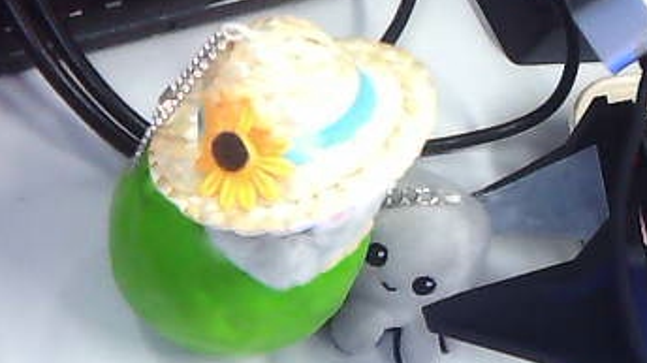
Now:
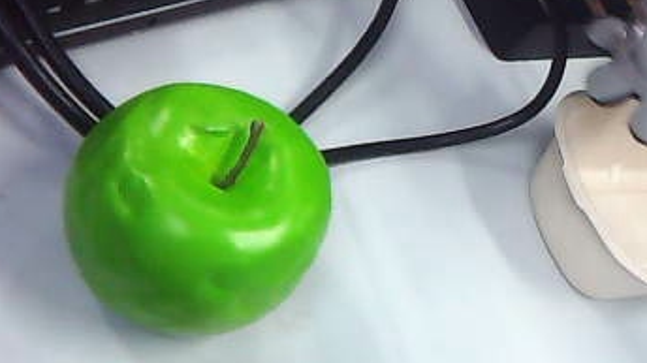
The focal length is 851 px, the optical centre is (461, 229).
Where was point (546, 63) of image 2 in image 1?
[559, 66]
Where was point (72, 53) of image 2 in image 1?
[94, 57]
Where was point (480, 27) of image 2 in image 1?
[496, 30]
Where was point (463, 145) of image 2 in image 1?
[476, 147]
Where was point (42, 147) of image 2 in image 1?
[64, 150]
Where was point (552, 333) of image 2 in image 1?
hidden
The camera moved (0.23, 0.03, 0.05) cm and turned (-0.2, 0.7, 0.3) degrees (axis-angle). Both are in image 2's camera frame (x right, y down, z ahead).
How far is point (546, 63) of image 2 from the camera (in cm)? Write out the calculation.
Same point in image 1: (559, 66)
Lens distortion: small
Corrected for the turn = (559, 66) rotated by (0.2, -0.7, -0.3) degrees = (548, 63)
Parallax in x = 548 - 546 = 2 px, too small to triangulate
Estimated depth ≈ 51.1 cm
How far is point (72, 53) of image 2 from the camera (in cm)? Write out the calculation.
Same point in image 1: (94, 57)
Lens distortion: small
Corrected for the turn = (94, 57) rotated by (0.2, -0.7, -0.3) degrees = (80, 55)
Parallax in x = 80 - 72 = 8 px, too small to triangulate
Estimated depth ≈ 33.0 cm
